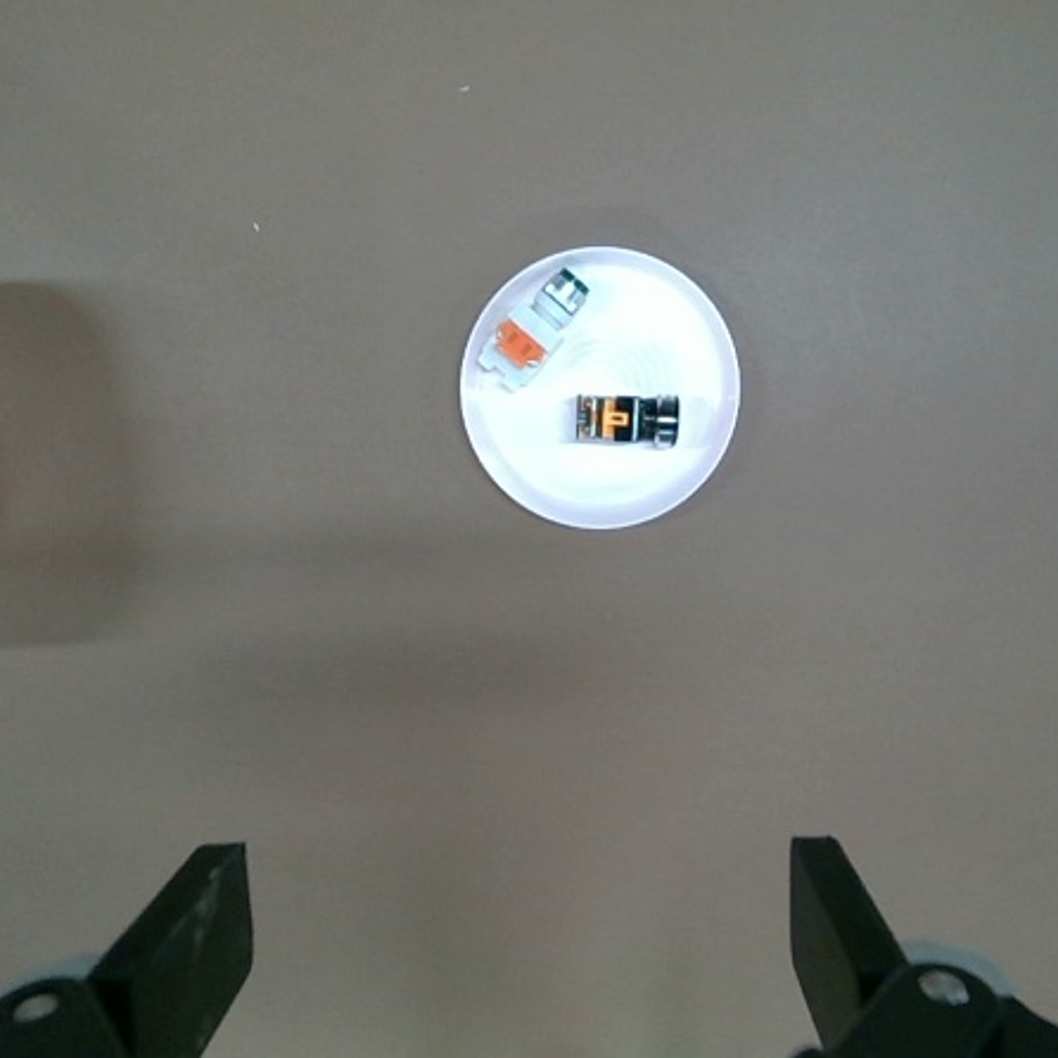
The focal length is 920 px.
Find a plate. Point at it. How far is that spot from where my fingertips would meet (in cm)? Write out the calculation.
Where the fingertips would meet: at (519, 857), depth ≈ 16.4 cm
Plate: at (634, 492), depth ≈ 62.3 cm
Ahead = object depth - fingertip depth = 62.3 - 16.4 = 45.9 cm
Right of the fingertips ≈ 4.8 cm
Down from the fingertips ≈ -8.1 cm
Total distance = √(ahead² + right² + down²) = √(45.9² + 4.8² + (-8.1)²) = 46.9 cm
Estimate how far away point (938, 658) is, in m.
0.635
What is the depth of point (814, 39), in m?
0.583
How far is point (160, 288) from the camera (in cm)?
62.5
